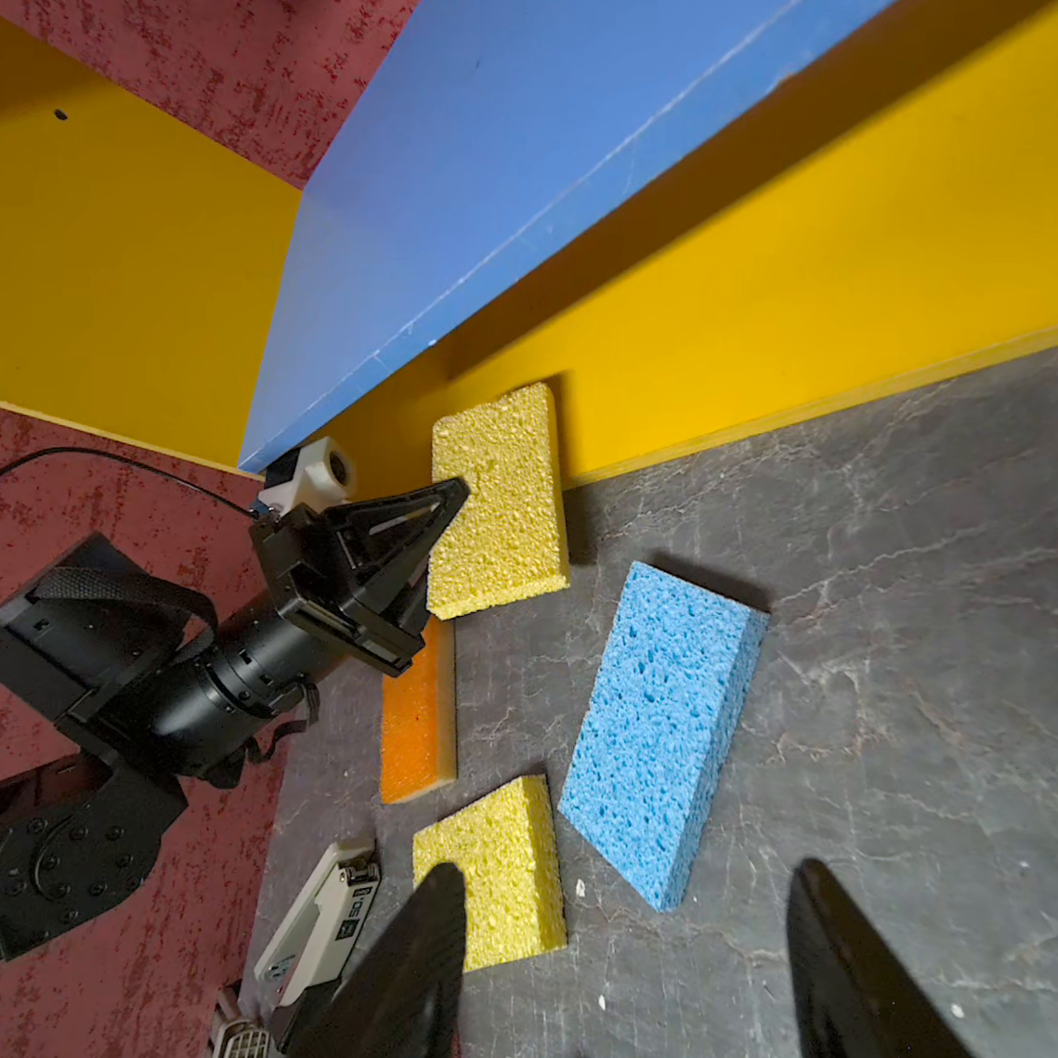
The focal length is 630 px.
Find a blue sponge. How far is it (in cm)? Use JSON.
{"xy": [680, 656], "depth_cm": 27.1}
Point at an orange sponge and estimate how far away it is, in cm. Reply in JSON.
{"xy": [426, 710], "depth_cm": 41.1}
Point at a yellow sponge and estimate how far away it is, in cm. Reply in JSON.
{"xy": [494, 838], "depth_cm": 33.4}
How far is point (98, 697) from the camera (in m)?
0.299
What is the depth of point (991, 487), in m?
0.207
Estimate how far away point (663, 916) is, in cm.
26.5
